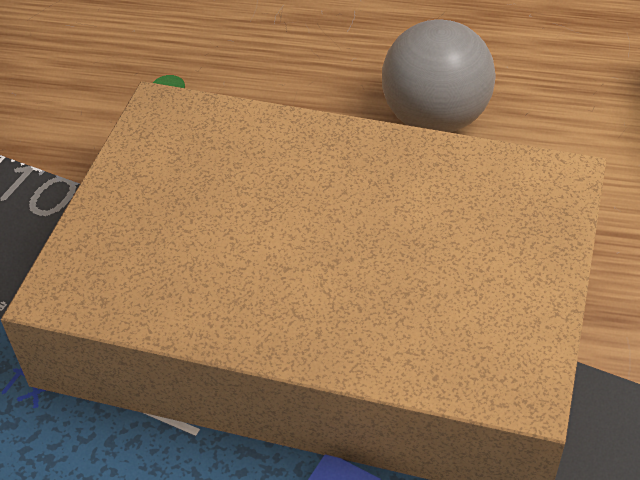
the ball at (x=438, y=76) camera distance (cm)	50.3
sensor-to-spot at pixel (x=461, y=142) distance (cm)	47.1
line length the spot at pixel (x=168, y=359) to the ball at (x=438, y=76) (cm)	19.6
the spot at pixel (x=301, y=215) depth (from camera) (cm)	44.5
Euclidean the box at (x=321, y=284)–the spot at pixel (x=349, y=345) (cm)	3.2
